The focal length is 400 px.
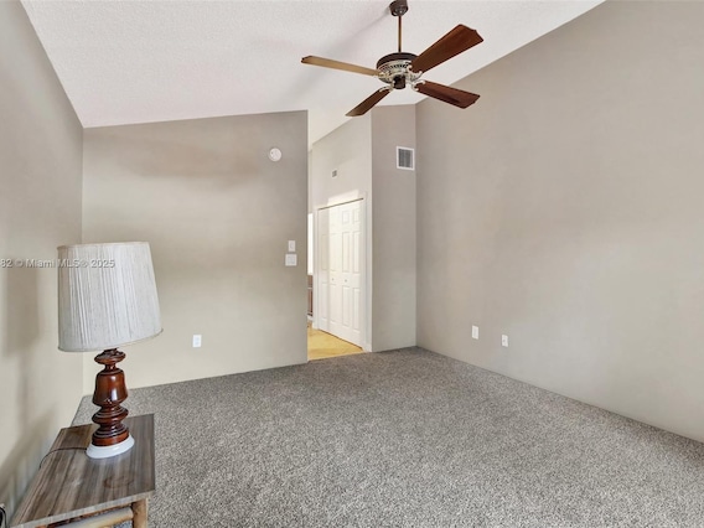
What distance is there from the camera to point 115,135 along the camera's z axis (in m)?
3.41

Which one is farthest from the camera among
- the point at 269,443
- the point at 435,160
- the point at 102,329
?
the point at 435,160

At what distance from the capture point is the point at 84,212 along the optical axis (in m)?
3.32

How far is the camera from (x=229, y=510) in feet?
5.89

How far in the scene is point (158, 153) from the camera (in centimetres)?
356

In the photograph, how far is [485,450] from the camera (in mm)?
2320

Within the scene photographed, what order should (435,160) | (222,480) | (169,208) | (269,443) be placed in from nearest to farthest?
(222,480) → (269,443) → (169,208) → (435,160)

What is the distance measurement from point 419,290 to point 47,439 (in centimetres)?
369

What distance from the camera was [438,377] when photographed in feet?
12.1

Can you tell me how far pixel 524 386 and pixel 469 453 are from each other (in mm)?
1423

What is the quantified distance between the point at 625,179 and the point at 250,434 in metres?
3.08

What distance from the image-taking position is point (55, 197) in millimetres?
2417

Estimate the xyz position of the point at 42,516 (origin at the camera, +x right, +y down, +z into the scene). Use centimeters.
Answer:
(-89, 72, 113)

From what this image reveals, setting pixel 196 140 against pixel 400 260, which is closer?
pixel 196 140

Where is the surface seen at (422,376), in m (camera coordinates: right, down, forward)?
(0.66, 1.06, 3.74)

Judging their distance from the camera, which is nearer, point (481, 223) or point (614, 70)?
point (614, 70)

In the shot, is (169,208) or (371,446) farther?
(169,208)

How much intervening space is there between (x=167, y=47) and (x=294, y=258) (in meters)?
2.23

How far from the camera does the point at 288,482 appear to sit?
201cm

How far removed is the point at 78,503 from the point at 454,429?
2.09 meters

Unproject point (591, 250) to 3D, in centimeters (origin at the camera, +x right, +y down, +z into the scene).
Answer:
(181, -10, 298)

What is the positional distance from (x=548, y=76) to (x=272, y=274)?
3.05m

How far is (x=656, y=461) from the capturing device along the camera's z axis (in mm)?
2201
